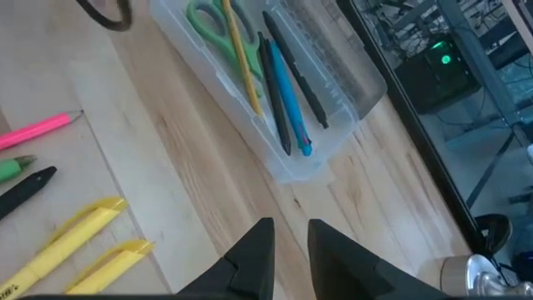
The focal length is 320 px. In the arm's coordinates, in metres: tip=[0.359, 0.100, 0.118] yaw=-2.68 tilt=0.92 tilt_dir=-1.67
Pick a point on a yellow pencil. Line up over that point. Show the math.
Yellow pencil: pixel (240, 58)
Where the gripper would land: (161, 265)
Offset right in the image ≈ 0.048 m
Offset up in the image ≈ 0.196 m
Image right, in the arm's axes = (cos(yaw), sin(yaw)) = (cos(-2.68), sin(-2.68)) = (-0.895, -0.445)
Image up, in the arm's axes = (-sin(yaw), cos(yaw)) = (0.445, -0.895)
Move = offset right × image right + offset up × image up = 0.048 × (-0.895, -0.445) + 0.196 × (0.445, -0.895) = (0.044, -0.197) m
Target = tip + move = (0.359, 0.100) + (0.044, -0.197) = (0.403, -0.097) m
Length of the move = √(0.044² + (-0.197)²) = 0.202 m
Lined up before moving (within 0.02 m)? 0.202 ≥ 0.02, so no
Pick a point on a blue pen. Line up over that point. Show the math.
Blue pen: pixel (288, 102)
Where the gripper would land: (161, 265)
Offset right in the image ≈ 0.109 m
Offset up in the image ≈ 0.172 m
Image right, in the arm's axes = (cos(yaw), sin(yaw)) = (cos(-2.68), sin(-2.68)) = (-0.895, -0.445)
Image up, in the arm's axes = (-sin(yaw), cos(yaw)) = (0.445, -0.895)
Move = offset right × image right + offset up × image up = 0.109 × (-0.895, -0.445) + 0.172 × (0.445, -0.895) = (-0.021, -0.202) m
Target = tip + move = (0.359, 0.100) + (-0.021, -0.202) = (0.338, -0.102) m
Length of the move = √((-0.021)² + (-0.202)²) = 0.203 m
Lined up before moving (within 0.02 m)? 0.203 ≥ 0.02, so no
